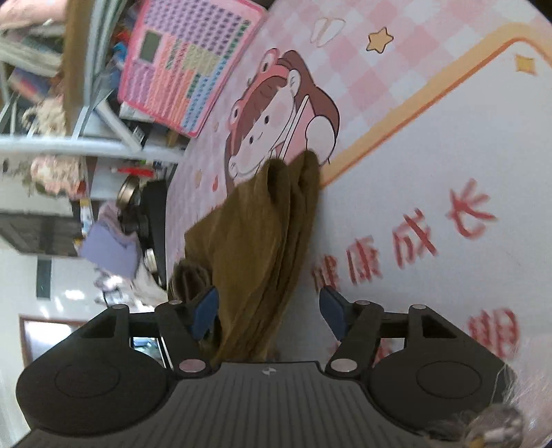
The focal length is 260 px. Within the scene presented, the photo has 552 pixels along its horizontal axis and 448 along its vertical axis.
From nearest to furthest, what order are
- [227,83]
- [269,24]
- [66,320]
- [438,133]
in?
[438,133], [269,24], [227,83], [66,320]

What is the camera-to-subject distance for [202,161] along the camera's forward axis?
467 mm

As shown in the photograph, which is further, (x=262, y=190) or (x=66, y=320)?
(x=66, y=320)

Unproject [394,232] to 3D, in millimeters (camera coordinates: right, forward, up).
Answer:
(73, 137, -2)

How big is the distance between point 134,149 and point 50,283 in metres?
2.58

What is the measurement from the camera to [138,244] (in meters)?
0.75

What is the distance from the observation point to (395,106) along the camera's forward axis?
0.441 ft

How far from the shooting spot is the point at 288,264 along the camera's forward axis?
17.9cm

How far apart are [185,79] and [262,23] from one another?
179 millimetres

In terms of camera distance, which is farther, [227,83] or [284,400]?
[227,83]

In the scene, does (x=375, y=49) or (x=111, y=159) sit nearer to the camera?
(x=375, y=49)

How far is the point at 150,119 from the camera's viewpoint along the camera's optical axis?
0.52 m

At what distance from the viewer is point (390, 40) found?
131 millimetres

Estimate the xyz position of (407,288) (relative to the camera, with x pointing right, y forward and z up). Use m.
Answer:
(0.078, 0.126, -0.033)

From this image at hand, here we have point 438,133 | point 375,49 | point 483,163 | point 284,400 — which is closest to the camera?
point 284,400

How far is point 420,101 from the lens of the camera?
0.12 m

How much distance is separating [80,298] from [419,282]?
2.94 metres

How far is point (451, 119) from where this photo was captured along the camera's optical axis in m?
0.10

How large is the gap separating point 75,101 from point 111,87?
0.10m

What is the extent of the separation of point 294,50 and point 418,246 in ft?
0.78

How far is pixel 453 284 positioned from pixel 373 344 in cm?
7.4

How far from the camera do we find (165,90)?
1.390ft

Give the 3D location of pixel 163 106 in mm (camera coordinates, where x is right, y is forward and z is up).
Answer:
(-215, 456, 254)
